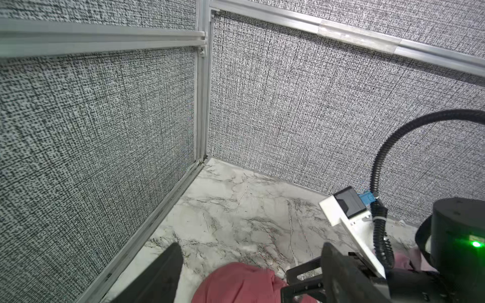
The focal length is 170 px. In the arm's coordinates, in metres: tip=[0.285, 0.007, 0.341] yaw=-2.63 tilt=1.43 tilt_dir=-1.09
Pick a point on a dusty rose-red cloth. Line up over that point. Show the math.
Dusty rose-red cloth: pixel (238, 283)
Where the gripper would land: below the picture
Gap right in the picture ≈ 0.040 m
Gap up in the picture ≈ 0.096 m
Picture right, in the arm's axes = (cos(yaw), sin(yaw)) = (cos(-2.63), sin(-2.63)) = (-0.872, -0.490)
Picture up, in the arm's axes = (-sin(yaw), cos(yaw)) = (0.490, -0.872)
Move = gap right * picture right + gap up * picture up = 0.040 * (-0.872, -0.490) + 0.096 * (0.490, -0.872) = (0.012, -0.103) m
Target = tip + move = (0.285, 0.007) + (0.012, -0.103) = (0.297, -0.096) m
Distance to move = sqrt(0.012^2 + (-0.103)^2) = 0.104 m
Already lined up (within 0.02 m)? 0.104 >= 0.02, so no
